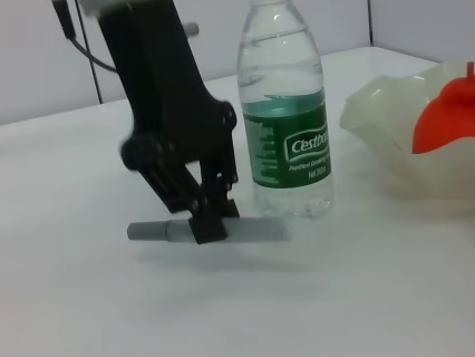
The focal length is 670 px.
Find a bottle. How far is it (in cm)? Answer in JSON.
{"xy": [282, 95], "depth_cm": 45.4}
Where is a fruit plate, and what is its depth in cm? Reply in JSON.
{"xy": [381, 113], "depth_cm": 57.5}
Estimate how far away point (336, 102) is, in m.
0.756
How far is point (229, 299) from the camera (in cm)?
40.4
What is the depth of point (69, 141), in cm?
74.5
